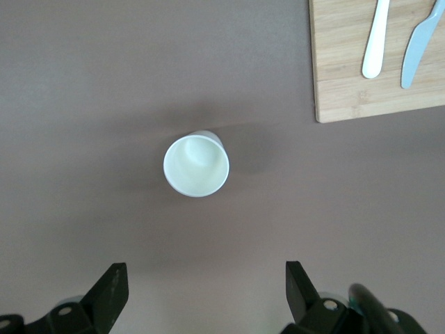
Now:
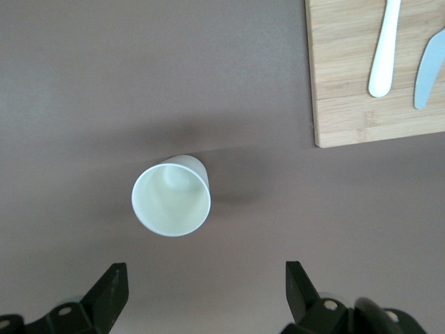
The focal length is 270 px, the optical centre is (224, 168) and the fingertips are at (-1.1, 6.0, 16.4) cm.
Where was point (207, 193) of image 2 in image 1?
[226, 161]
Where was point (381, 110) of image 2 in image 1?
[372, 89]
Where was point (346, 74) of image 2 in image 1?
[343, 58]
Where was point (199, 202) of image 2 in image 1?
[218, 170]
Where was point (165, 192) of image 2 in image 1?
[188, 162]
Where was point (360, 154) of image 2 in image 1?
[354, 129]
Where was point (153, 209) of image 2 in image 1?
[179, 175]
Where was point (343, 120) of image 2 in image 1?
[340, 98]
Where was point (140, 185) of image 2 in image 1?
[170, 154]
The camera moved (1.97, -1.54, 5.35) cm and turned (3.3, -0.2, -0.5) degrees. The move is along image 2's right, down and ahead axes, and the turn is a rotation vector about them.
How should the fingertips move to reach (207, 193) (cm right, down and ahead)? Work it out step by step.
Same point in image 1: (226, 161)
Lens distortion: small
Without the rotation = (226, 161) rotated by (-3.3, 0.2, 0.5) degrees = (227, 177)
Parallax in x = 227 − 207 = 20 px
Pixels from centre = 227 − 224 = 3 px
Depth = (focal length × move right − pixels from centre × move ahead) / parallax = (270 × 1.97 − 3 × 5.35) / 20 = (531.9 − 16.05) / 20 = 515.85 / 20 = 25.8 cm
Right of the camera = (x − centre x) × depth / focal length = (207 − 224) × 25.8 / 270 = -1.6 cm
Down from the camera = (y − centre y) × depth / focal length = (193 − 168) × 25.8 / 270 = 2.4 cm
Offset = (right, down, depth) − fingertips = (-1.6, 2.4, 25.8) − (-1.1, 6.0, 16.4) = (-0.5, -3.6, 9.4) cm
Between the fingers? no
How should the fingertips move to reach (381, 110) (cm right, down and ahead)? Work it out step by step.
Same point in image 1: (372, 89)
Lens distortion: small
Without the rotation = (372, 89) rotated by (-3.3, 0.2, 0.5) degrees = (372, 107)
Parallax in x = 372 − 381 = -9 px, too small to triangulate
Depth by eye ≈ 29.7 cm
Right of the camera ≈ 17.5 cm
Down from the camera ≈ -6.4 cm
Offset = (right, down, depth) − fingertips = (17.5, -6.4, 29.7) − (-1.1, 6.0, 16.4) = (18.6, -12.4, 13.3) cm
Between the fingers? no
